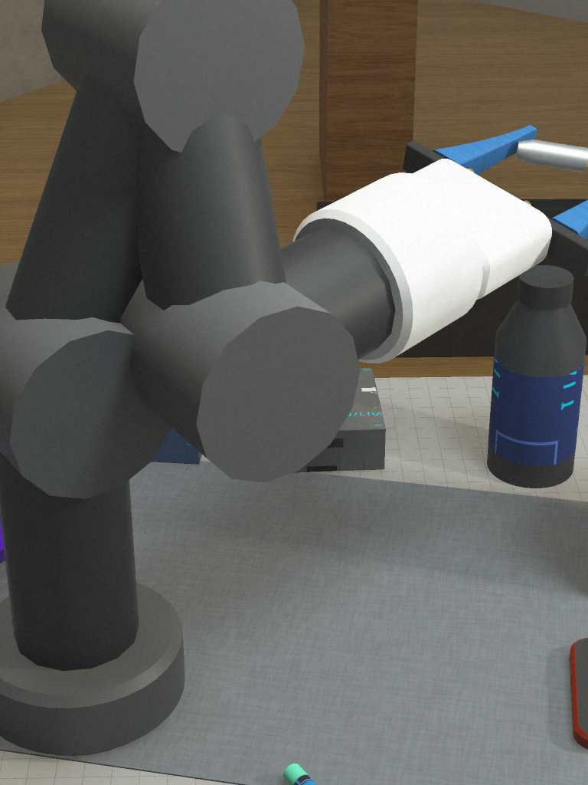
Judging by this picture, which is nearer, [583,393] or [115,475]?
[115,475]

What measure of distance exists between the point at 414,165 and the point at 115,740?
0.305m

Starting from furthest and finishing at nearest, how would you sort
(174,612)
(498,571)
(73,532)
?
1. (498,571)
2. (174,612)
3. (73,532)

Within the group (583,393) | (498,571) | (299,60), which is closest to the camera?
(299,60)

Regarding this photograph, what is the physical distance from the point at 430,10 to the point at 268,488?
3.653m

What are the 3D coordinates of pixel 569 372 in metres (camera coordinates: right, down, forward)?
(0.152, -0.011, 0.837)

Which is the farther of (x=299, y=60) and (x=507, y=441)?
(x=507, y=441)

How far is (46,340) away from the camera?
590 mm

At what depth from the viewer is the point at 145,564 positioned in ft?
2.642

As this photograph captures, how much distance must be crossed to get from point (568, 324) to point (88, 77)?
34.5 centimetres

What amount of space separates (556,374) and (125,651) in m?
0.294

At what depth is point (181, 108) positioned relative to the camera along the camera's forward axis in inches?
22.37

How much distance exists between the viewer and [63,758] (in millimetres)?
677

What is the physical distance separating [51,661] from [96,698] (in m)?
0.028

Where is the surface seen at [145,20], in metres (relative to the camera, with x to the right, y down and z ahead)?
(-0.053, -0.134, 0.547)

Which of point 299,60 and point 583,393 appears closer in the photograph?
point 299,60

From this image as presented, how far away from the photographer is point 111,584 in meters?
0.663

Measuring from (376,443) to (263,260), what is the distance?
0.304m

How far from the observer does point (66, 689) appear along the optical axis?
0.665 meters

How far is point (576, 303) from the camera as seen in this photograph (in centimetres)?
243.8

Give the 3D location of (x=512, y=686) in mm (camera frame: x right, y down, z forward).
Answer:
(103, 139, 719)

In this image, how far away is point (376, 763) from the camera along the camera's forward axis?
0.674 m

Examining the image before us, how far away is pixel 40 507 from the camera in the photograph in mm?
634
